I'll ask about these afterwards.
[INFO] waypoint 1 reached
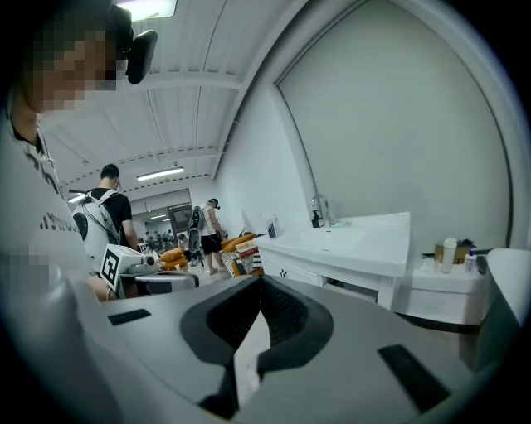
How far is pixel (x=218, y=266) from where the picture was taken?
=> ~2.35 metres
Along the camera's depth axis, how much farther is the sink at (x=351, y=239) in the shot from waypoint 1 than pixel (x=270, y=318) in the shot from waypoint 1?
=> ~0.45 metres
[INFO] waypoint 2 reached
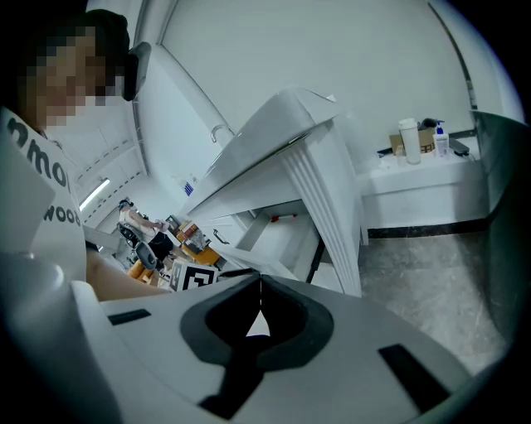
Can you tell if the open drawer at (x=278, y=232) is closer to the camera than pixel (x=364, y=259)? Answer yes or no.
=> Yes
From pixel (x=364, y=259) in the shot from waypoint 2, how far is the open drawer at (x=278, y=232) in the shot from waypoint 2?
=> ~0.58 metres
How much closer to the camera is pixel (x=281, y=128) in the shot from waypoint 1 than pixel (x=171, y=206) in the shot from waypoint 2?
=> 2.45 metres
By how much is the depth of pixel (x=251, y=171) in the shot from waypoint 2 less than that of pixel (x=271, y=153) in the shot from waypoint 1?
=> 1.15 metres
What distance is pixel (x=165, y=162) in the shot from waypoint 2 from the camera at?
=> ~1.68 metres
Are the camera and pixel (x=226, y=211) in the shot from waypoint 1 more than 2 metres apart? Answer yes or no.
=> Yes
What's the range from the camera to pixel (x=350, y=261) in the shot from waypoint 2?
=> ~0.25 metres
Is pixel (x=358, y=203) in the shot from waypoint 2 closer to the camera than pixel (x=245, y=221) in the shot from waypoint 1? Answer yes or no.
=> Yes
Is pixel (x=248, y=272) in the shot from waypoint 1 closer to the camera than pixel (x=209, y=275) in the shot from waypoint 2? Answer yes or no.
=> No
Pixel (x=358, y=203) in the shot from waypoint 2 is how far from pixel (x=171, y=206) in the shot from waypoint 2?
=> ~4.70 metres
